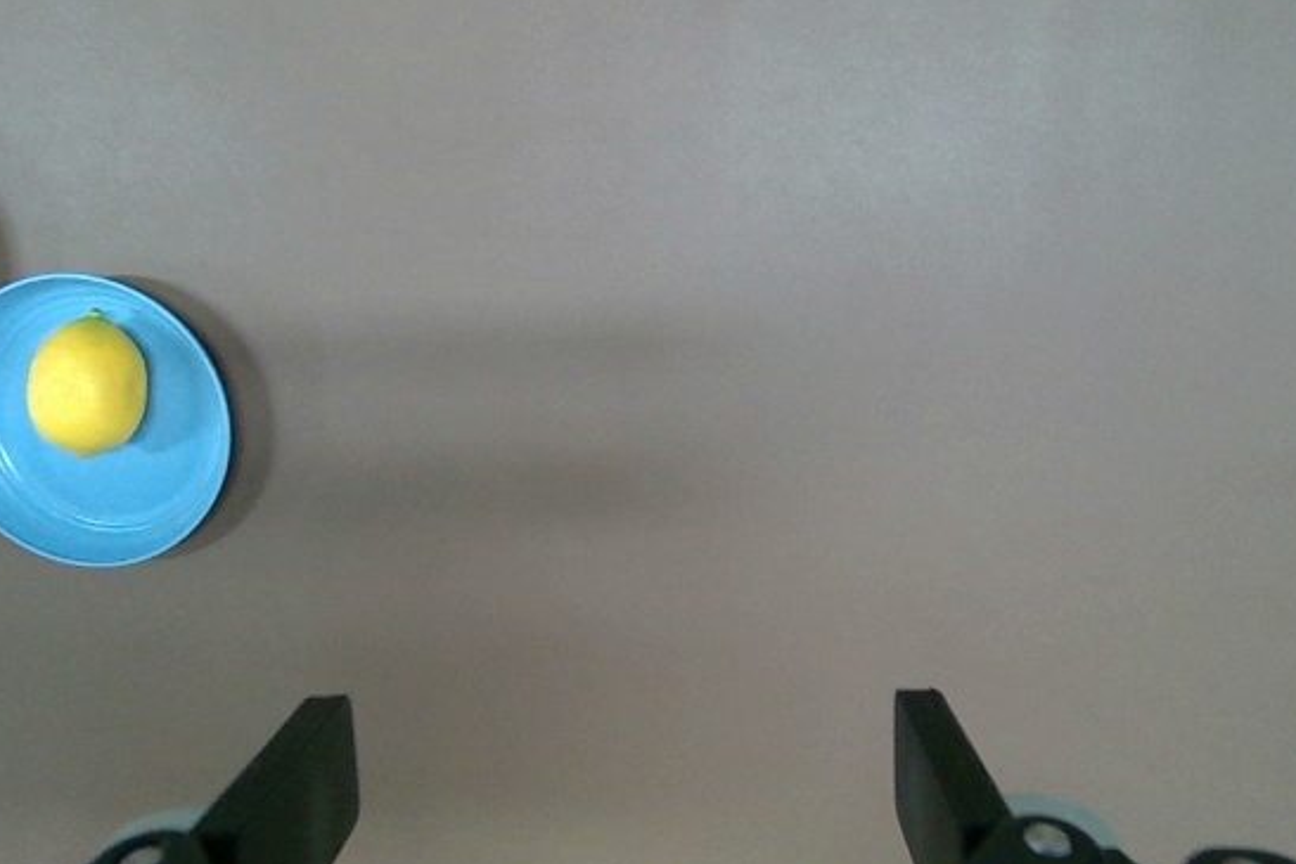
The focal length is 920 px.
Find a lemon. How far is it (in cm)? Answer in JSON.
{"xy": [88, 389], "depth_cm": 56.0}
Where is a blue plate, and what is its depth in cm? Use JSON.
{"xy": [155, 486], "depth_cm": 61.7}
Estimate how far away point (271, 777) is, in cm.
12.1
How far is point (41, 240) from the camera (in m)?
0.604
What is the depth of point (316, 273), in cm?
60.0
